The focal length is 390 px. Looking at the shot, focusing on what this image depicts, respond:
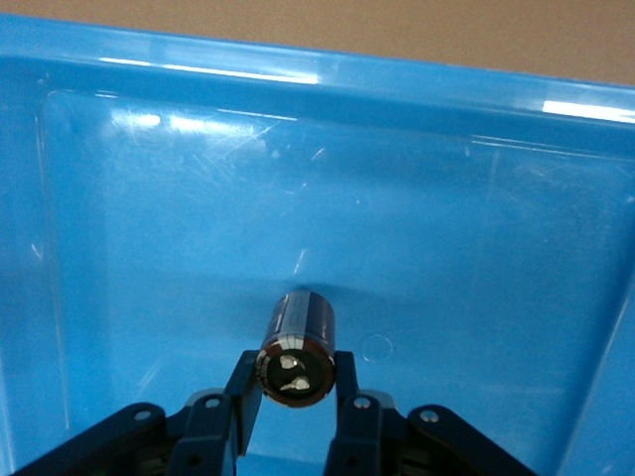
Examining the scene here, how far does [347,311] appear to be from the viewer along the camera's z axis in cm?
19.4

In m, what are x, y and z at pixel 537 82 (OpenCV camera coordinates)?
(0.078, -0.058, 0.138)

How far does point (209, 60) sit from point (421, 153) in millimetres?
94

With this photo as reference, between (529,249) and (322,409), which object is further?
(322,409)

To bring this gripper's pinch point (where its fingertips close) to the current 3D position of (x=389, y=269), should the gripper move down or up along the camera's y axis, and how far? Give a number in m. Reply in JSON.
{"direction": "up", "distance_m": 0.049}

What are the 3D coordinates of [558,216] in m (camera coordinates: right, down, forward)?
(0.109, -0.012, 0.175)

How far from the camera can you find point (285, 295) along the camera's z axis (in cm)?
19.3

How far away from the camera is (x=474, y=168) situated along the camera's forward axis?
17.1cm

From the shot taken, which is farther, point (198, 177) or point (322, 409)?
point (322, 409)

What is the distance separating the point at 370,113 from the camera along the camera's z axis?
156mm

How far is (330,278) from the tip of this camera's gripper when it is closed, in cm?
5.4

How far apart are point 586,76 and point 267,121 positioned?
13.6 cm

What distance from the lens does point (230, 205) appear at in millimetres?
182

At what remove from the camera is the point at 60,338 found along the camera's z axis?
0.675 ft

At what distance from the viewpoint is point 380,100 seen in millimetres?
143

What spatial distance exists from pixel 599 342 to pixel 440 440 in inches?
5.64

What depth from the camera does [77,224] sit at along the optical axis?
0.188 metres

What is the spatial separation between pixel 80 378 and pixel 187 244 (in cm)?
10.5

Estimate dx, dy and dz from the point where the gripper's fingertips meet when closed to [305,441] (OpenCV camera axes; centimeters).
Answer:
(0.1, 5.2, 5.5)

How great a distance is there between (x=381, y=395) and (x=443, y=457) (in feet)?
0.116

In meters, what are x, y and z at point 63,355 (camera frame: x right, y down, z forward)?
(-0.141, 0.062, 0.209)

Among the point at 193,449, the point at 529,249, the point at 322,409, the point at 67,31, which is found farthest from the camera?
the point at 322,409

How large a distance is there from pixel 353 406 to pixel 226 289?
0.100 meters

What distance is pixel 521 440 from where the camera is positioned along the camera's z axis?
211 mm

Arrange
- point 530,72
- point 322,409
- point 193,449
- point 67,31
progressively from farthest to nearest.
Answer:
point 322,409 > point 530,72 > point 67,31 > point 193,449

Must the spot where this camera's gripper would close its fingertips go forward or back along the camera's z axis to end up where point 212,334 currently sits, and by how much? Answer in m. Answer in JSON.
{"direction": "forward", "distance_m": 0.038}

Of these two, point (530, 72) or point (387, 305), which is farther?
point (387, 305)
